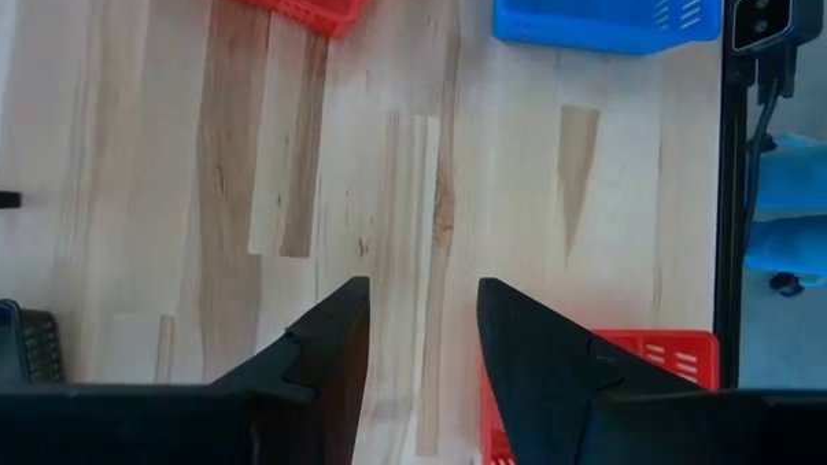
Horizontally, the blue basket at (637, 13) is offset from the gripper to the right.
Relative to the gripper, the red basket at (682, 350) is on the right.
In the wrist camera frame, the gripper points at the red basket at (682, 350) by going down.
The forward offset of the red basket at (682, 350) from the gripper's fingertips along the gripper's pointing direction is 16 centimeters.
The fingertips would draw level with the blue basket at (637, 13) after a forward move of 30 centimeters.
